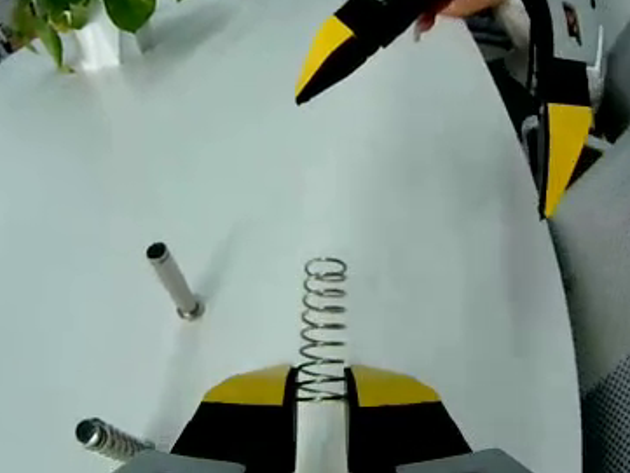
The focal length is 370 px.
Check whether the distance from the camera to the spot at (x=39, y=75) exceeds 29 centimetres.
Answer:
yes
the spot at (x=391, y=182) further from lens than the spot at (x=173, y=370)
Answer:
yes
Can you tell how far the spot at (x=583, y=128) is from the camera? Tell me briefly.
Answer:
The spot at (x=583, y=128) is at a depth of 11.8 centimetres.
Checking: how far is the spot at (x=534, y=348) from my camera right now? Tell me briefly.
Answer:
In this image, the depth of the spot at (x=534, y=348) is roughly 18.6 centimetres.
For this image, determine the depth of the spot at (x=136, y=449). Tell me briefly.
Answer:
Seen from the camera, the spot at (x=136, y=449) lies at a depth of 14.1 centimetres.
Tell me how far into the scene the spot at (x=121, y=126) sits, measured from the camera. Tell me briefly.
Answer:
In camera coordinates, the spot at (x=121, y=126) has a depth of 35.9 centimetres.
